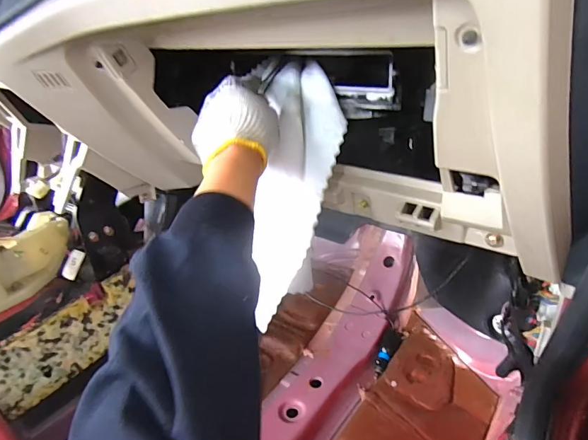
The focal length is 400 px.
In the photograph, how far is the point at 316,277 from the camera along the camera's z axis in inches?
36.19

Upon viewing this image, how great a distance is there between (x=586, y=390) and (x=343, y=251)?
0.59m

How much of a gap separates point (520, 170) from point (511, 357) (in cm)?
36.8

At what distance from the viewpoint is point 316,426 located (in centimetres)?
64.1

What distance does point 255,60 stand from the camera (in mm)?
623

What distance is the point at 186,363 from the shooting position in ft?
0.74

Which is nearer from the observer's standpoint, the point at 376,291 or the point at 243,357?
the point at 243,357

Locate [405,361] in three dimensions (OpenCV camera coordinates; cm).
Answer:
(20.1, 25.5, 71.5)

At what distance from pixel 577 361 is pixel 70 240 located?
716 mm

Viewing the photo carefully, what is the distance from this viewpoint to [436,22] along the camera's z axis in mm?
238

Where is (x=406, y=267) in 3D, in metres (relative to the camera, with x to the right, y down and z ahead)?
(0.235, 0.098, 0.831)

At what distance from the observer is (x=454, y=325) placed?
74.2 centimetres

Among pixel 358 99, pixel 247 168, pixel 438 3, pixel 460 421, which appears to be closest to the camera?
pixel 438 3

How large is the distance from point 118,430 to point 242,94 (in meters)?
0.34

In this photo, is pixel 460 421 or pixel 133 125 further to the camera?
pixel 460 421

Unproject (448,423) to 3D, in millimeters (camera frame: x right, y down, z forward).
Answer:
(241, 318, 620)

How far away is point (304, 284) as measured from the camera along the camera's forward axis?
58.6cm

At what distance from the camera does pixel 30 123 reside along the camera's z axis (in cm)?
70.0

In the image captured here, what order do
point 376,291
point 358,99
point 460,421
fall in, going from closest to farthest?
point 358,99 < point 460,421 < point 376,291

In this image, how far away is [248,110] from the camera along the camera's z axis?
1.426ft

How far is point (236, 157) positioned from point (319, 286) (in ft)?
1.88

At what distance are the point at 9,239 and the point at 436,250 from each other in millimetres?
724

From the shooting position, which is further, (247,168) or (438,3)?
(247,168)
